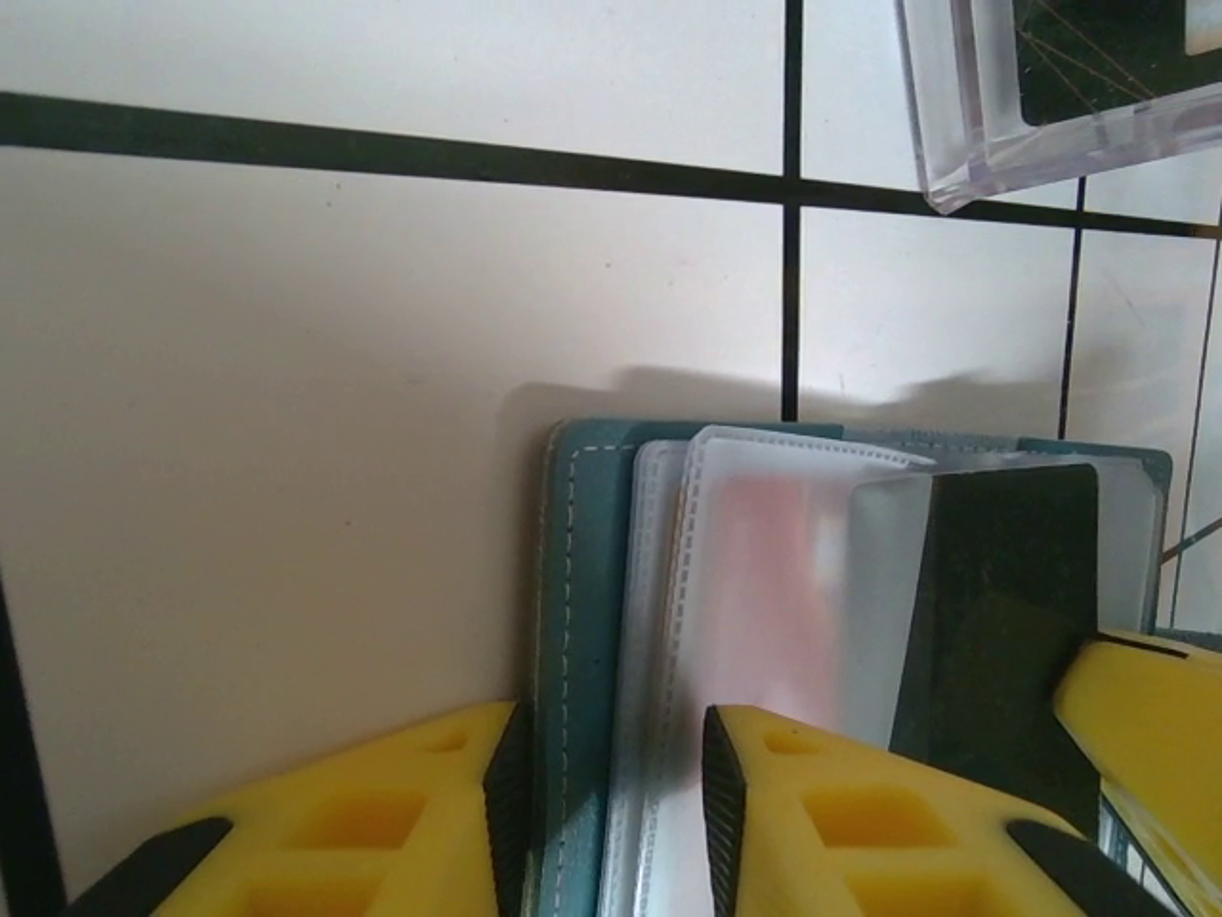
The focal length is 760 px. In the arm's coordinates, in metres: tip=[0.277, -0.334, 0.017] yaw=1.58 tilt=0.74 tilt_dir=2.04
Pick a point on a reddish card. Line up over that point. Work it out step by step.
Reddish card: pixel (783, 574)
Going straight down, the gripper lands at: (618, 738)
Gap right in the picture ≈ 0.027 m
Gap up in the picture ≈ 0.017 m
Picture right, in the arm's axes = (cos(yaw), sin(yaw)) = (cos(1.58), sin(1.58)) = (-0.009, 1.000)
Picture up, in the arm's axes = (-sin(yaw), cos(yaw)) = (-1.000, -0.009)
Move = gap right × picture right + gap up × picture up = 0.027 × (-0.009, 1.000) + 0.017 × (-1.000, -0.009) = (-0.017, 0.027) m
New position = tip + move = (0.277, -0.334) + (-0.017, 0.027) = (0.260, -0.307) m
Length of the move = √((-0.017)² + 0.027²) = 0.032 m
Lined up already (within 0.02 m)? 0.032 ≥ 0.02, so no
